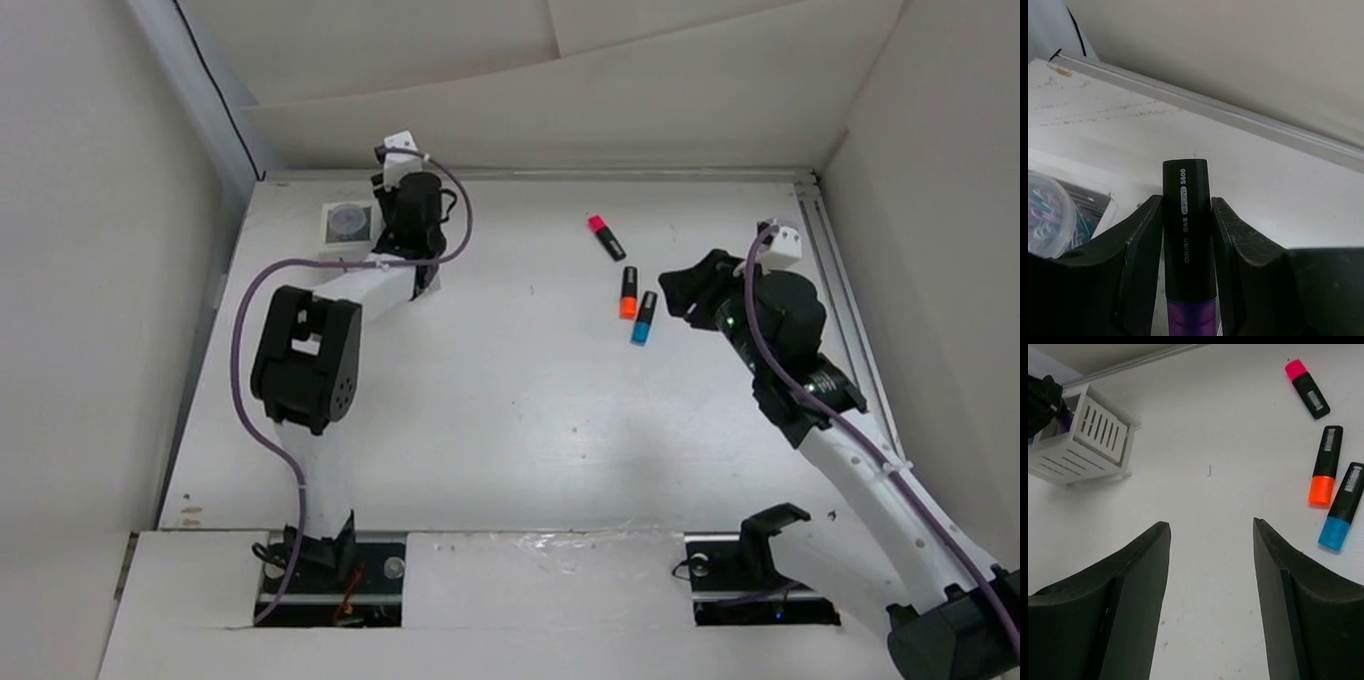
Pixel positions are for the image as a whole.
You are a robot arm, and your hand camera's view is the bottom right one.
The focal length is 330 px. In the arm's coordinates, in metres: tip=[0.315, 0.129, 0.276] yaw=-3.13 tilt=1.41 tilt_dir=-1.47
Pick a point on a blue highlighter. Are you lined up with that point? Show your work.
Blue highlighter: pixel (1344, 505)
Where the gripper would land if lowered vertically: (1333, 604)
Offset right in the image ≈ 0.033 m
Offset up in the image ≈ 0.101 m
Image right, in the arm's axes = (cos(yaw), sin(yaw)) = (cos(-3.13), sin(-3.13)) = (-1.000, -0.012)
Image up, in the arm's axes = (-sin(yaw), cos(yaw)) = (0.012, -1.000)
Move = offset right × image right + offset up × image up = 0.033 × (-1.000, -0.012) + 0.101 × (0.012, -1.000) = (-0.032, -0.101) m
Goal = tip + move = (0.315, 0.129) + (-0.032, -0.101) = (0.283, 0.028) m
Distance to move = √((-0.032)² + (-0.101)²) = 0.106 m
Lined up (within 0.02 m)? 0.106 ≥ 0.02, so no
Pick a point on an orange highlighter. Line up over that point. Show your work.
Orange highlighter: pixel (1326, 465)
Where the gripper would land if lowered vertically: (1333, 604)
Offset right in the image ≈ 0.023 m, ignoring height (the point only appears left of the landing spot because of the viewpoint)
Offset up in the image ≈ 0.156 m
Image right, in the arm's axes = (cos(yaw), sin(yaw)) = (cos(-3.13), sin(-3.13)) = (-1.000, -0.012)
Image up, in the arm's axes = (-sin(yaw), cos(yaw)) = (0.012, -1.000)
Move = offset right × image right + offset up × image up = 0.023 × (-1.000, -0.012) + 0.156 × (0.012, -1.000) = (-0.021, -0.156) m
Goal = tip + move = (0.315, 0.129) + (-0.021, -0.156) = (0.294, -0.027) m
Distance to move = √((-0.021)² + (-0.156)²) = 0.157 m
Already lined up (within 0.02 m)? 0.157 ≥ 0.02, so no
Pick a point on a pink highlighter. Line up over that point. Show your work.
Pink highlighter: pixel (1307, 388)
Where the gripper would land if lowered vertically: (1333, 604)
Offset right in the image ≈ 0.019 m, ignoring height (the point only appears left of the landing spot because of the viewpoint)
Offset up in the image ≈ 0.278 m
Image right, in the arm's axes = (cos(yaw), sin(yaw)) = (cos(-3.13), sin(-3.13)) = (-1.000, -0.012)
Image up, in the arm's axes = (-sin(yaw), cos(yaw)) = (0.012, -1.000)
Move = offset right × image right + offset up × image up = 0.019 × (-1.000, -0.012) + 0.278 × (0.012, -1.000) = (-0.016, -0.278) m
Goal = tip + move = (0.315, 0.129) + (-0.016, -0.278) = (0.299, -0.149) m
Distance to move = √((-0.016)² + (-0.278)²) = 0.278 m
Already lined up (within 0.02 m)? 0.278 ≥ 0.02, so no
